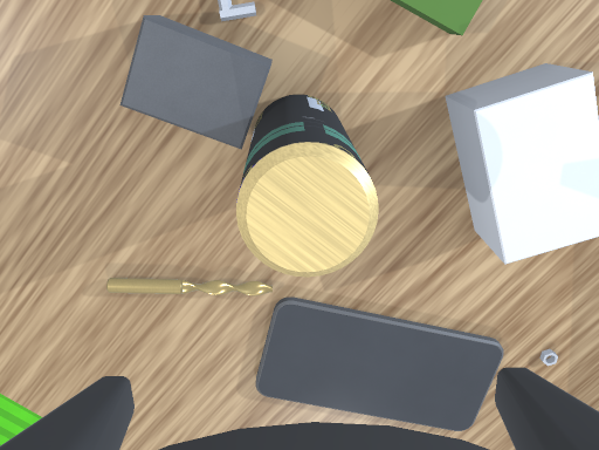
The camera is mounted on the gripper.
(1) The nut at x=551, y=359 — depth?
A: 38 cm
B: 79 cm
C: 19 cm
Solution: A: 38 cm
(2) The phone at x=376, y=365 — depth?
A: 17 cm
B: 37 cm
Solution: B: 37 cm
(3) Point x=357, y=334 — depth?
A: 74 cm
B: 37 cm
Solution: B: 37 cm
